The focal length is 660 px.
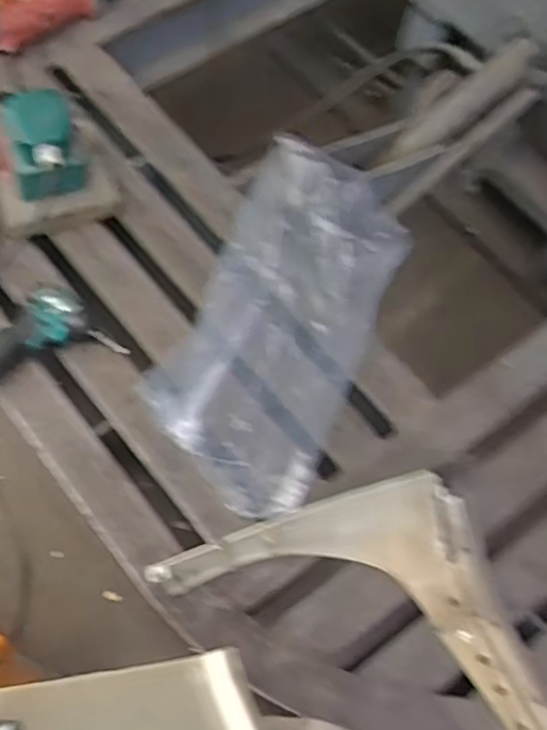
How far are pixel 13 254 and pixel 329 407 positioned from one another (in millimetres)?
543

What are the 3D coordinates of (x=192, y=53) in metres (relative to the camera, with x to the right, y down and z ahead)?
(-0.195, -0.639, 1.660)

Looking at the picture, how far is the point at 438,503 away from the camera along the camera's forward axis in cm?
87.8

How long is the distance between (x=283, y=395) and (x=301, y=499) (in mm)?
166

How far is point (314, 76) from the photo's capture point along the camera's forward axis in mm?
2349

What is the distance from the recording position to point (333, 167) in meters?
1.05

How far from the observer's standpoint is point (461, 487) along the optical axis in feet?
3.10

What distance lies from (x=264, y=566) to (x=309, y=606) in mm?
81

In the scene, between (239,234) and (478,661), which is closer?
(478,661)

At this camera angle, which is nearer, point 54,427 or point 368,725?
point 368,725

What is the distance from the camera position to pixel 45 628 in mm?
1274

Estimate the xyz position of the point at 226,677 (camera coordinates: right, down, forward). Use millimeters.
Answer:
(-34, 248, 490)

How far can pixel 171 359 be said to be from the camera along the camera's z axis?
3.398ft

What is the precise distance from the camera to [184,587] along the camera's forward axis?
0.83 m

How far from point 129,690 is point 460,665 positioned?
23.81 inches

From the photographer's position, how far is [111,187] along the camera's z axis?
120.4 cm

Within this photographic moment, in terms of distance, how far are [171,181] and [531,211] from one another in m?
0.95

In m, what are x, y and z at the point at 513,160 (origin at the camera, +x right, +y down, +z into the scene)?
(0.507, -0.408, 1.743)

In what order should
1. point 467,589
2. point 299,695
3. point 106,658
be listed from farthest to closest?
point 106,658 > point 467,589 > point 299,695

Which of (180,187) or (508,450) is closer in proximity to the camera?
(508,450)

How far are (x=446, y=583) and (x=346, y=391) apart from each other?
1.050 ft

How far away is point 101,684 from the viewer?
0.40 metres

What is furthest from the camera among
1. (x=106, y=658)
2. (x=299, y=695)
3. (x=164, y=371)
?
(x=106, y=658)
